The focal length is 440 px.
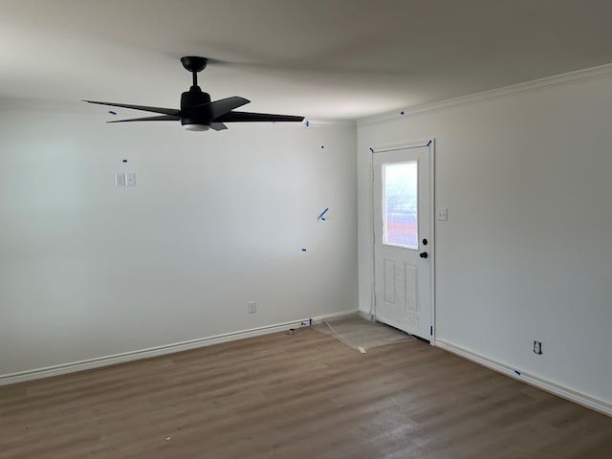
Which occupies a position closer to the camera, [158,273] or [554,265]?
[554,265]

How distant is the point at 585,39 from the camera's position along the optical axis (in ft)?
7.85

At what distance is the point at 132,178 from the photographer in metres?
4.12

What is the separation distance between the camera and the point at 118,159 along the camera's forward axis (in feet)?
13.3

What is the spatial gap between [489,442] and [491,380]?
3.10ft

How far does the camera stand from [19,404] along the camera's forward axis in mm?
3424

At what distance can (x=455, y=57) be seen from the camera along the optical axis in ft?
8.82

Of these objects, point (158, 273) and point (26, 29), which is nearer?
point (26, 29)

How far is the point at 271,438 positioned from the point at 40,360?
233 centimetres

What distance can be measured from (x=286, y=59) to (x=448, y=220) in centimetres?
232

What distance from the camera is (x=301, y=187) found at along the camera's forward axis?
5031 millimetres

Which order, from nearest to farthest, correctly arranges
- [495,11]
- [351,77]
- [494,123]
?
1. [495,11]
2. [351,77]
3. [494,123]

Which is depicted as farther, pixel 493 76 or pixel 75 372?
pixel 75 372

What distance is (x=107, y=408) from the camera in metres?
3.33

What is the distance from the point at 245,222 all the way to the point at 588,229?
308 cm

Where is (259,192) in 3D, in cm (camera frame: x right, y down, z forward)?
(-50, -40, 477)

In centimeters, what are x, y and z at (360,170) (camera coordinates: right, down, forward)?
(65, -71, 533)

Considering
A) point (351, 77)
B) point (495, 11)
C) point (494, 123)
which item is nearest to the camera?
point (495, 11)

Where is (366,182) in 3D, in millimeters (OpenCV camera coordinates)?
(717, -559, 5230)

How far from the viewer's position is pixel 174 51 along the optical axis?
95.8 inches

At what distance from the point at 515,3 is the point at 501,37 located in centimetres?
46

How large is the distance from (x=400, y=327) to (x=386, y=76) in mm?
2805

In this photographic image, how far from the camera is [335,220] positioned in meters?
5.28
